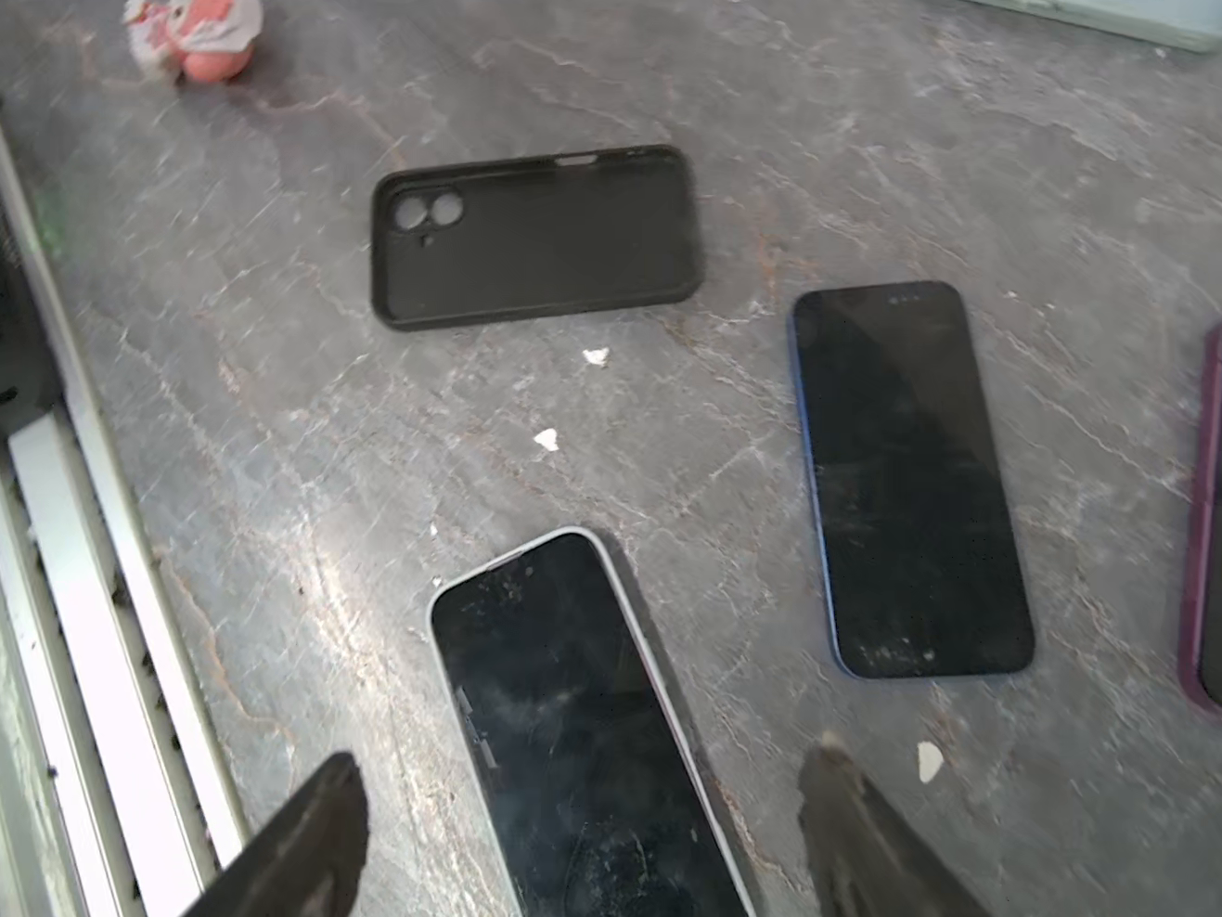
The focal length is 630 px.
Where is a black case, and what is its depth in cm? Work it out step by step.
Pixel: (570, 236)
Edge pixels: (371, 254), (696, 220)
Apparent span = sqrt((696 - 371)^2 + (254 - 220)^2) = 327 px
Physical span: about 15.2 cm
Depth = focal length * physical span / apparent span = 630 * 15.2 / 327 = 29.3 cm
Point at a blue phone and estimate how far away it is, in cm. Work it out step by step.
Pixel: (929, 611)
Edge pixels: (884, 285), (938, 675)
Apparent span = sqrt((938 - 884)^2 + (675 - 285)^2) = 394 px
Physical span: about 14.5 cm
Depth = focal length * physical span / apparent span = 630 * 14.5 / 394 = 23.2 cm
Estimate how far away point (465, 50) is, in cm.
33.4
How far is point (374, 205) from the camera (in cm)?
29.7
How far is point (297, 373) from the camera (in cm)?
28.8
